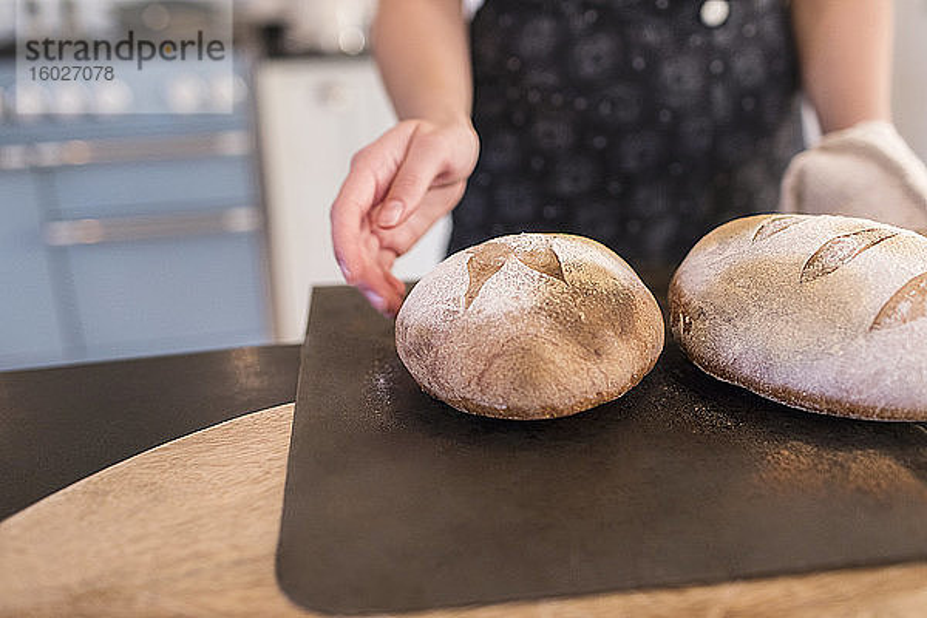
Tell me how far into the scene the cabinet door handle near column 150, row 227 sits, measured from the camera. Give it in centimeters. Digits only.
227.9
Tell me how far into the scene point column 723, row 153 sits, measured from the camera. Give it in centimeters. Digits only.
140.3
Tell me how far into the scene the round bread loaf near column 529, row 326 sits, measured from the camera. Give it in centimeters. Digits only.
85.0
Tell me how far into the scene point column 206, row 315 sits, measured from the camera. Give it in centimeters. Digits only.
240.1
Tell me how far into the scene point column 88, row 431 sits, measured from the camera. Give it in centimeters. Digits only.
92.0
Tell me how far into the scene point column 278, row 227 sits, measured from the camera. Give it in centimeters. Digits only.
235.9
